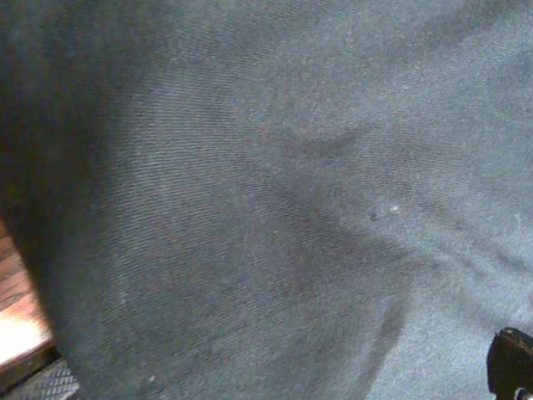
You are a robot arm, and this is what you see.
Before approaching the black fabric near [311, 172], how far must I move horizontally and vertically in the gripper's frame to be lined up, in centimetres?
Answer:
Go 0.2 centimetres right and 2.8 centimetres up.
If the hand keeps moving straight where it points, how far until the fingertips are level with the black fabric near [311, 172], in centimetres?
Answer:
It's 4.2 centimetres.
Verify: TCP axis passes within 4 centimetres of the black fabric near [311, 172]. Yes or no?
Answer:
Yes
